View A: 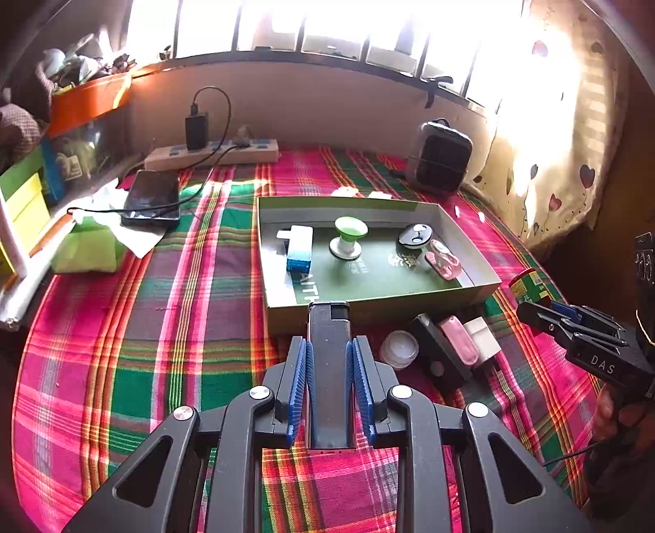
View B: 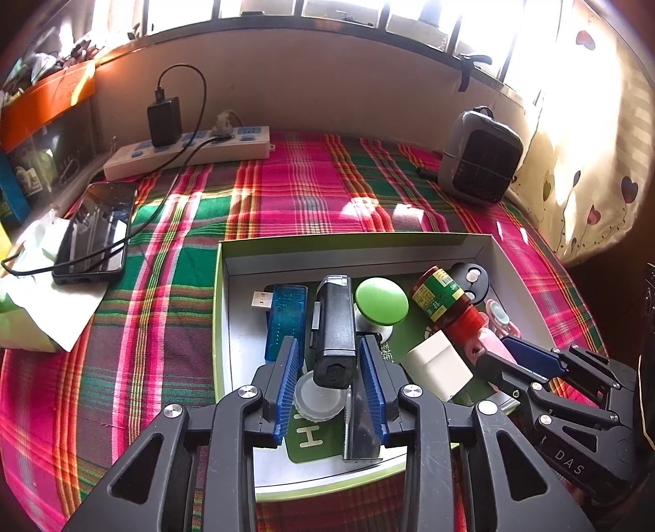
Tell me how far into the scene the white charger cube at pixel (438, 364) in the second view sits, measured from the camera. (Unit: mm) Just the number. 135
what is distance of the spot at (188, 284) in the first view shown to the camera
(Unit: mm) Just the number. 204
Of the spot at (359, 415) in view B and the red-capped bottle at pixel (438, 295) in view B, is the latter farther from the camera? yes
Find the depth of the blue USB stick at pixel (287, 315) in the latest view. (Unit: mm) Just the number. 146
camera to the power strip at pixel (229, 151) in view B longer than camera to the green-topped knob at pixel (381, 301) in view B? yes
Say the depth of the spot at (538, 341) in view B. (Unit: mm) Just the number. 158
